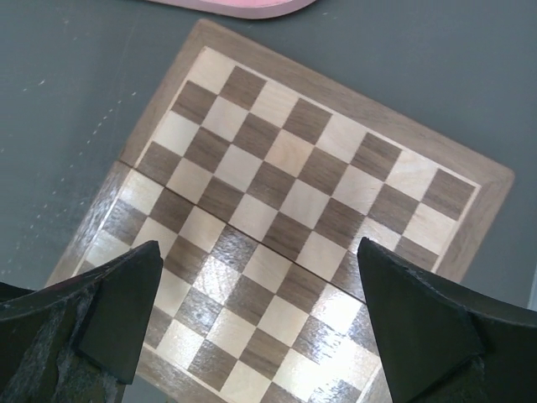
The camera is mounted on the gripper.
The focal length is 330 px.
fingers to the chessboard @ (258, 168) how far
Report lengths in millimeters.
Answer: Distance is 127 mm.
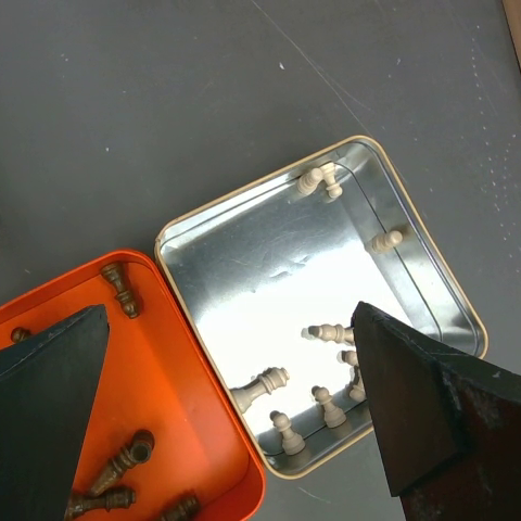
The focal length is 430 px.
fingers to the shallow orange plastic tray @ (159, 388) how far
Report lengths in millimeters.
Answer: Distance is 182 mm.
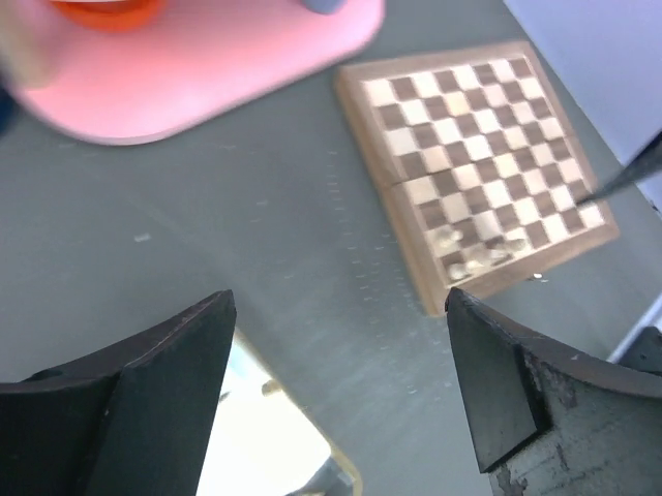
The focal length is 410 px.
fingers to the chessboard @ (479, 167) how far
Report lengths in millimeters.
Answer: Distance is 371 mm.
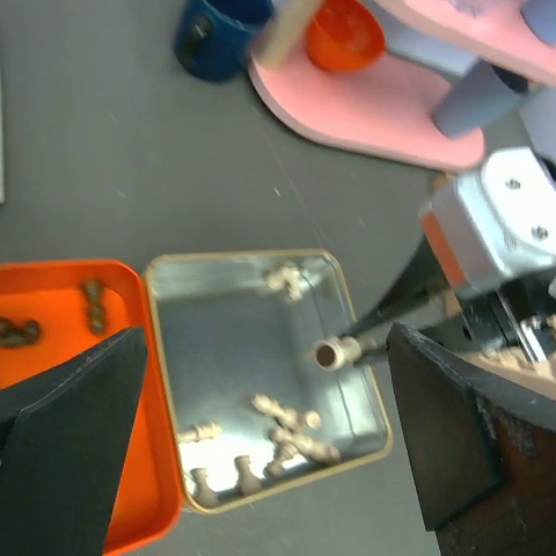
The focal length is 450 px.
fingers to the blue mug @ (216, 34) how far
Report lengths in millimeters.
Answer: Distance is 401 mm.
